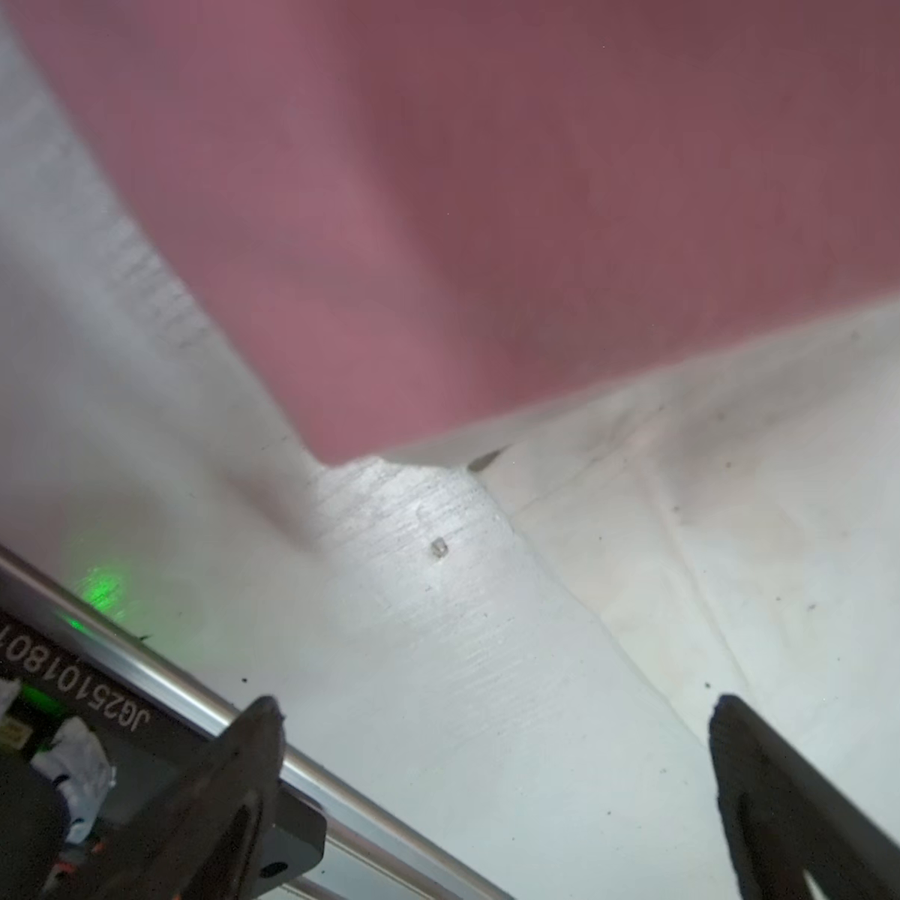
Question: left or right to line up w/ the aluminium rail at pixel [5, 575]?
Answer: left

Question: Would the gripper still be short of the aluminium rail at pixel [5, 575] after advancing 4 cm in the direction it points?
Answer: no

